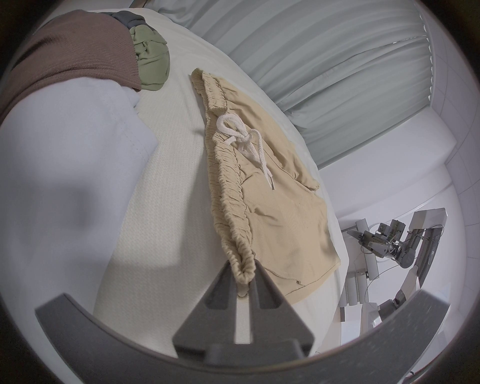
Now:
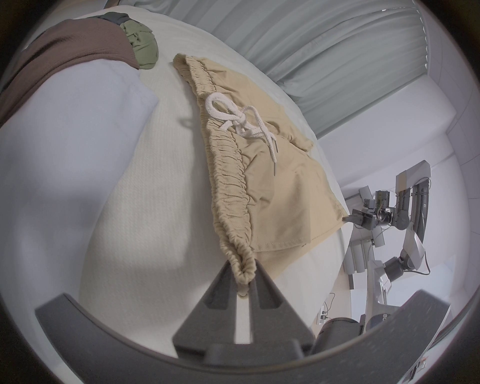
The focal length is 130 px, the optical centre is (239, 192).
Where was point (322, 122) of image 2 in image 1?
[324, 153]
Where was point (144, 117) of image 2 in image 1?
[133, 174]
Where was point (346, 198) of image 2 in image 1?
[343, 229]
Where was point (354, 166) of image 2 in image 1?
[352, 198]
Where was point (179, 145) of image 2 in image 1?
[180, 213]
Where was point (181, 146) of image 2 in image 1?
[182, 214]
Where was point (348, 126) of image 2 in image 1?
[349, 158]
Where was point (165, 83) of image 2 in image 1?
[170, 113]
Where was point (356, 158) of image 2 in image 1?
[355, 190]
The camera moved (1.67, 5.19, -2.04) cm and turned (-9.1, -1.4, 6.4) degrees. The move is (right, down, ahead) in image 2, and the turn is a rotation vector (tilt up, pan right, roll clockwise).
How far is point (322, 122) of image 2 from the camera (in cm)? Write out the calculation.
In image 1: (324, 153)
Lens distortion: too large to triangulate
Estimated depth ≈ 156.0 cm
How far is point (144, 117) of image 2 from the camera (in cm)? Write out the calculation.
In image 1: (133, 174)
Lens distortion: too large to triangulate
Estimated depth ≈ 8.8 cm
